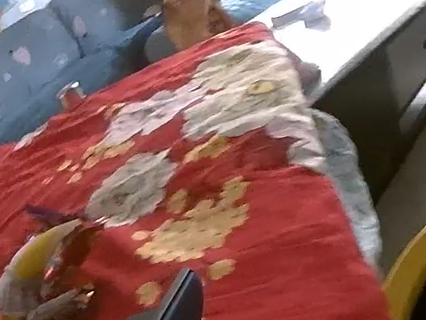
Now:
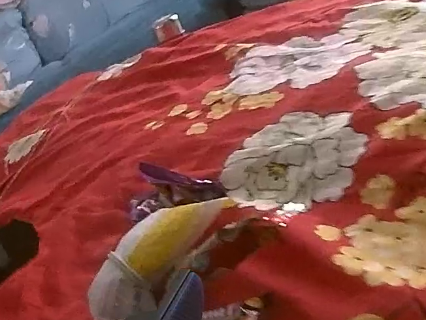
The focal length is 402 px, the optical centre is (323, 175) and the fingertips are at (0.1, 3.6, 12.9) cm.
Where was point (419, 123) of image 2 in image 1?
[211, 146]
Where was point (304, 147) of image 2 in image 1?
[138, 179]
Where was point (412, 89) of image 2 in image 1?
[216, 121]
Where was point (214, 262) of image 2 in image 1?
[66, 263]
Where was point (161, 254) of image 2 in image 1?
[36, 263]
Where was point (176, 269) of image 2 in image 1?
[46, 272]
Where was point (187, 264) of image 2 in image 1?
[49, 267]
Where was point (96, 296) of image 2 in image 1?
out of view
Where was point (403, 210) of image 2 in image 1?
[190, 211]
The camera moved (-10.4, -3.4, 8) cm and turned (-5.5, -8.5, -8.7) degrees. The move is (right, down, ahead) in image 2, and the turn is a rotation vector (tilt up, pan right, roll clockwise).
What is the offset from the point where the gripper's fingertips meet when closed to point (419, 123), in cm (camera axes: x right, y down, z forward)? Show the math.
In image 1: (211, 146)
Lens distortion: small
Corrected for the turn = (211, 146) rotated by (5.5, 8.5, 8.7) degrees = (280, 96)
Shift in x = 280 − 419 = -139 px
Pixels from centre = 280 − 323 = -43 px
Depth = (focal length × move right − pixels from centre × move ahead) / shift = (402 × (-10.4) − (-43) × 8) / (-139) = (-4180.8 − (-344)) / (-139) = -3836.8 / (-139) = 27.6 cm
Right of the camera ≈ 6.8 cm
Down from the camera ≈ -3.7 cm
Offset = (right, down, depth) − fingertips = (6.8, -3.7, 27.6) − (0.1, 3.6, 12.9) = (6.7, -7.3, 14.7) cm
Would closing now pinch that exact spot? no
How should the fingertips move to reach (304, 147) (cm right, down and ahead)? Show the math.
In image 1: (138, 179)
Lens distortion: too large to triangulate
Depth ≈ 29.1 cm
Right of the camera = (x − centre x) × depth / focal length = (304 − 323) × 29.1 / 402 = -1.4 cm
Down from the camera = (y − centre y) × depth / focal length = (147 − 175) × 29.1 / 402 = -2.0 cm
Offset = (right, down, depth) − fingertips = (-1.4, -2.0, 29.1) − (0.1, 3.6, 12.9) = (-1.5, -5.6, 16.2) cm
Would closing now pinch that exact spot? no
